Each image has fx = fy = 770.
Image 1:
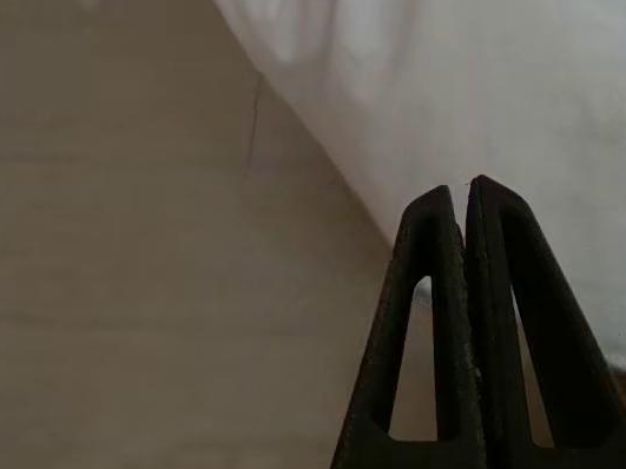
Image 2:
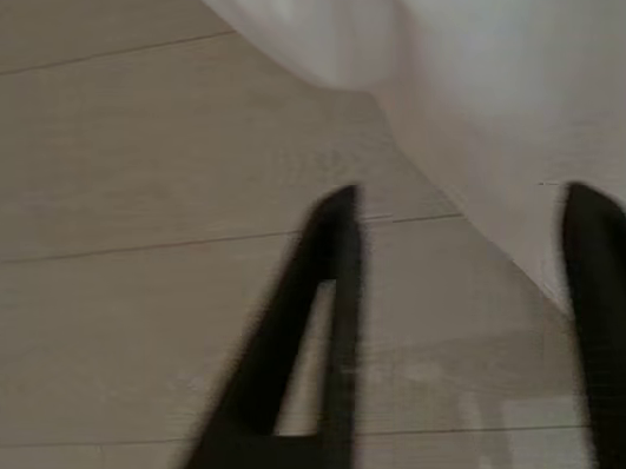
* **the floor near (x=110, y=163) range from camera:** 772 mm.
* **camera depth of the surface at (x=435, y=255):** 676 mm.
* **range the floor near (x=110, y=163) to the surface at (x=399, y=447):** 395 mm.
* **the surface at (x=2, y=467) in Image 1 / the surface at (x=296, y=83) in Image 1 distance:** 672 mm.
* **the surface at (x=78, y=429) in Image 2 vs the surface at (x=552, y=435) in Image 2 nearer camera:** The surface at (x=552, y=435) in Image 2.
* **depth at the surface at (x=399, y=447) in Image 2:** 738 mm.
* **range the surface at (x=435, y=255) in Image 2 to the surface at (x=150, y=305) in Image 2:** 290 mm.
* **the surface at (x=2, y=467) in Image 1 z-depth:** 876 mm.
